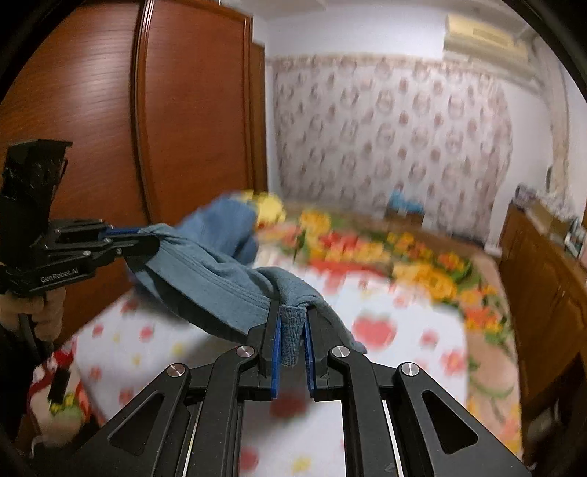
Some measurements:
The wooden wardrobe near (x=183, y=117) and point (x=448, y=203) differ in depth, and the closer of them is the wooden wardrobe near (x=183, y=117).
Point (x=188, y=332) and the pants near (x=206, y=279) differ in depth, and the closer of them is the pants near (x=206, y=279).
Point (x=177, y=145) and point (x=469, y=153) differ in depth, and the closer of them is point (x=177, y=145).
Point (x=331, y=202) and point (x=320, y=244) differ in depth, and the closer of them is point (x=320, y=244).
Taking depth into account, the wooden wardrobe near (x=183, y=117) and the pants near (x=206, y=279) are 100.0 cm apart.
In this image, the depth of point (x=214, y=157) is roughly 110.2 cm.
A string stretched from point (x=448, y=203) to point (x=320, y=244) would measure 125.1 cm.
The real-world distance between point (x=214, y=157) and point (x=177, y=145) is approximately 25.2 cm.
